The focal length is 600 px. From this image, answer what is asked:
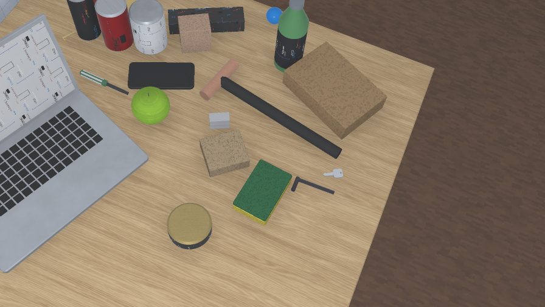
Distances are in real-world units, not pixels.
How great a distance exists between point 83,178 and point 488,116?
5.938 ft

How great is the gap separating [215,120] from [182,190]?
6.38 inches

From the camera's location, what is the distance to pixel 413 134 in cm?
239.7

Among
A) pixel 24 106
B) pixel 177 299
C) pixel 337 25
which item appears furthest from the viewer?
pixel 337 25

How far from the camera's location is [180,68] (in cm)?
133.2

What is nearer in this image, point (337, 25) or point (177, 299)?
point (177, 299)

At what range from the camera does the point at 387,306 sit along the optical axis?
2060mm

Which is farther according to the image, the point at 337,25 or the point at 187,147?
the point at 337,25

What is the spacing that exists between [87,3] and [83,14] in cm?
3.0

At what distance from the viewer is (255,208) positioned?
116.3 cm

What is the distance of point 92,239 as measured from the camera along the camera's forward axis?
114.0 cm

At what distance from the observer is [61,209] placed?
1.152 m

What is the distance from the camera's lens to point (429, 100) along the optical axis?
248.3 cm

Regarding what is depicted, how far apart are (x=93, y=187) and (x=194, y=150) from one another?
0.216 metres

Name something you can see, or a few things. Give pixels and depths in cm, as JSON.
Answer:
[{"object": "phone", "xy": [161, 75], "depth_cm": 131.9}, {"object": "hammer", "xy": [264, 108], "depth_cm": 128.1}, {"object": "hex key", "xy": [309, 184], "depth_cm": 122.1}, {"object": "screwdriver", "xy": [100, 81], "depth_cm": 129.4}]

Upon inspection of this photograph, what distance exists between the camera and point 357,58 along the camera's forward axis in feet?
4.566

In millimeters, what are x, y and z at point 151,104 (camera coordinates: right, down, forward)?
(-244, -99, 1211)

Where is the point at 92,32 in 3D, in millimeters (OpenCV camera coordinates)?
(-403, -270, 1337)
